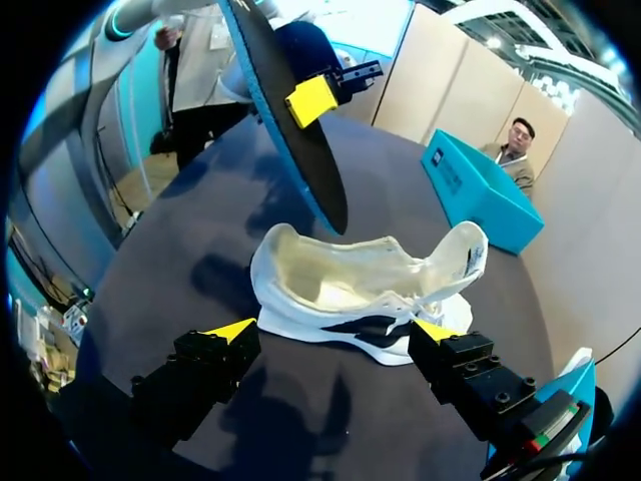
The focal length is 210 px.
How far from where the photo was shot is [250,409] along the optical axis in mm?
160

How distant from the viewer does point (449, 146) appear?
490mm

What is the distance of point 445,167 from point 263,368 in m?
0.609

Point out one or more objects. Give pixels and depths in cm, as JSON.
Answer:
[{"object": "insole", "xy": [270, 75], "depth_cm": 7.5}, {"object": "shoe", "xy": [360, 285], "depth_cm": 22.8}]

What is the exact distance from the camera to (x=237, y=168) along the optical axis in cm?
40.2

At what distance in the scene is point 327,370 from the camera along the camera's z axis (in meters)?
0.210

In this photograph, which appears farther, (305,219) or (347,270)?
(305,219)

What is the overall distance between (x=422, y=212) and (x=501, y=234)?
239mm

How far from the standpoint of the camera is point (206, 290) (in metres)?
0.232

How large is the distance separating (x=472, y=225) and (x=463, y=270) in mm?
39

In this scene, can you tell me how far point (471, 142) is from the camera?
179.7cm

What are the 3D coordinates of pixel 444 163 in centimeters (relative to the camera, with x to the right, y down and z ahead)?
(31.3, -23.6, 51.2)

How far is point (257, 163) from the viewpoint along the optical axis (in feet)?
1.406

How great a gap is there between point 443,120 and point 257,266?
2336 millimetres

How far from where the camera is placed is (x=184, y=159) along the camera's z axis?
29.75 inches

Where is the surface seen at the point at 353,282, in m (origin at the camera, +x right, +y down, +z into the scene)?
(0.020, 0.039, 0.229)

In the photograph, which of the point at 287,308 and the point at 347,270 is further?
the point at 347,270

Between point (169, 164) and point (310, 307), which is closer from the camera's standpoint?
point (310, 307)
